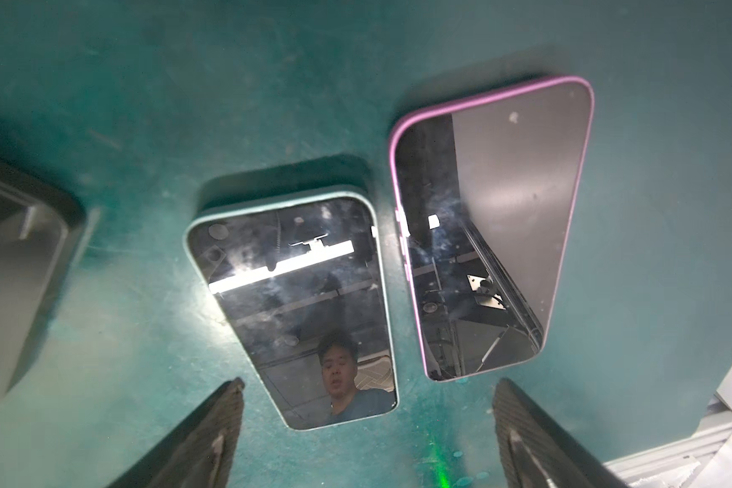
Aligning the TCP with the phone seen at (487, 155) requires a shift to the right.
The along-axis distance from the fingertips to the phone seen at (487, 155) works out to 3.9 cm.
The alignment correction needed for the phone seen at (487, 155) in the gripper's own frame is 4.3 cm to the right and 6.6 cm up.
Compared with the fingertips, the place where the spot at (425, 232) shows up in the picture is higher.
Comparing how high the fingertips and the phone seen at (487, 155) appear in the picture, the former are lower.
